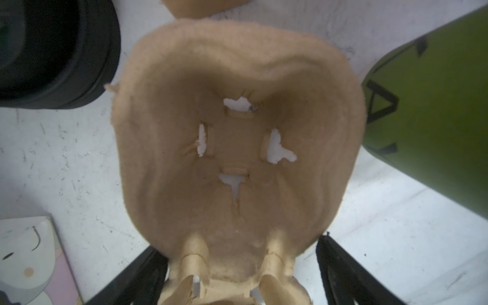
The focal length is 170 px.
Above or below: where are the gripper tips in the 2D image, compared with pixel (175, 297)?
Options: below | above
above
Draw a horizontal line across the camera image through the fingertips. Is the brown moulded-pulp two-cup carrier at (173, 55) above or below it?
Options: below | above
above
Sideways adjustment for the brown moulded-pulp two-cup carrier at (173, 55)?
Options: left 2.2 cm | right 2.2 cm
left 2.2 cm
